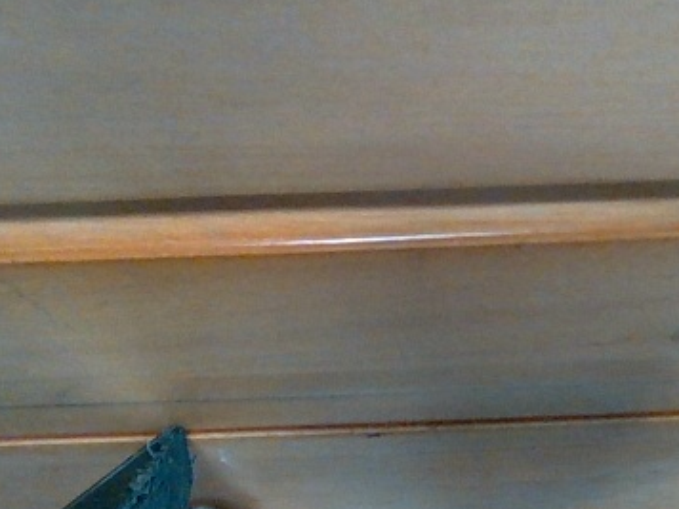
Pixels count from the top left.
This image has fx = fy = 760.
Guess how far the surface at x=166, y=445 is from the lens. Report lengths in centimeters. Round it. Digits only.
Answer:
9
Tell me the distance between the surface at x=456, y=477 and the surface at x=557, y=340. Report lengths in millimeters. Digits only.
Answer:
43
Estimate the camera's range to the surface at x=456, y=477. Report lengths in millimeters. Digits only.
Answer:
111
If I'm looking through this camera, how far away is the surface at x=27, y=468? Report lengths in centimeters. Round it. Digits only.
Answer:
11
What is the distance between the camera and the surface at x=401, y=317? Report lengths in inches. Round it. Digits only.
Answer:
3
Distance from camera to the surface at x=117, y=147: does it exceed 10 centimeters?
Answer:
No
